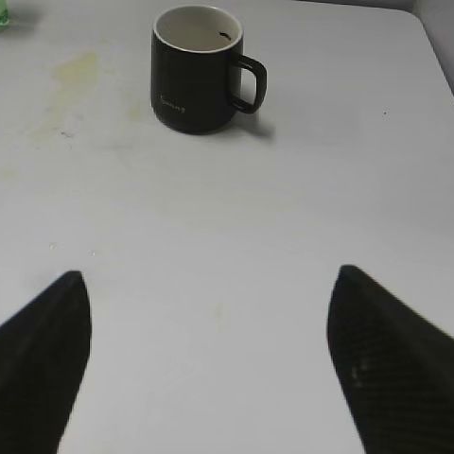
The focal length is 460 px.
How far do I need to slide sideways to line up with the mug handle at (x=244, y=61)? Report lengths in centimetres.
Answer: Just about 3.3 centimetres to the right.
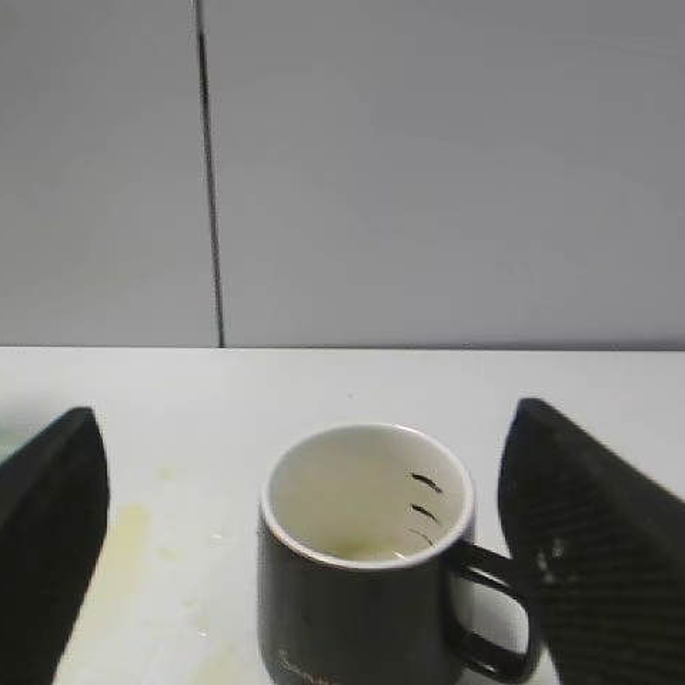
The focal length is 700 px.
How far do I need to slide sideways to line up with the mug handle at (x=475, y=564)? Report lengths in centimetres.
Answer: Just about 5.9 centimetres to the right.
